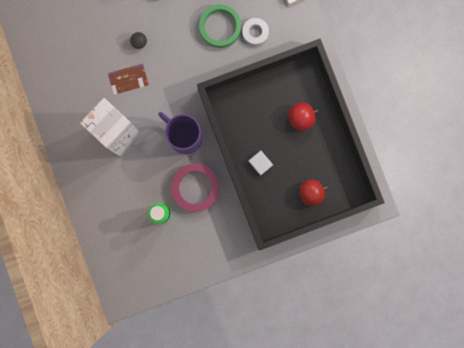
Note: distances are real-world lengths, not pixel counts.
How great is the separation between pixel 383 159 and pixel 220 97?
929 millimetres

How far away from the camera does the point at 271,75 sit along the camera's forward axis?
5.614 feet

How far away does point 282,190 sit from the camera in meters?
1.694

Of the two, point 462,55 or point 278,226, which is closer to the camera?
point 278,226

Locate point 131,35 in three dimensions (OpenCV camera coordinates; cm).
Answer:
(-23.4, -32.1, 168.8)

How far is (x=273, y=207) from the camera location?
1.691m

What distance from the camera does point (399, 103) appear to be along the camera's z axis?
246.4 centimetres

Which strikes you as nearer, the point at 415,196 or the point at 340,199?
the point at 340,199

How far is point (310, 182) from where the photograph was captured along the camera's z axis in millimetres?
1647

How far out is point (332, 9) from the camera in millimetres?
2484

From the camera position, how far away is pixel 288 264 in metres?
2.426

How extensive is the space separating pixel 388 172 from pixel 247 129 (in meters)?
0.900

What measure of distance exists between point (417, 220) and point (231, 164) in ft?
3.415

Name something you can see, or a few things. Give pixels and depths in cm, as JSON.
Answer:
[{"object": "ball", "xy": [138, 40], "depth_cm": 167.8}, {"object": "box", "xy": [111, 127], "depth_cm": 149.5}]

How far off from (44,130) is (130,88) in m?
0.223

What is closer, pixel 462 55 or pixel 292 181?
pixel 292 181

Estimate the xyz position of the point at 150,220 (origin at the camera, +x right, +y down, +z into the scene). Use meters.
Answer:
(-0.190, 0.109, 1.690)

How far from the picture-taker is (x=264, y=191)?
5.556 feet
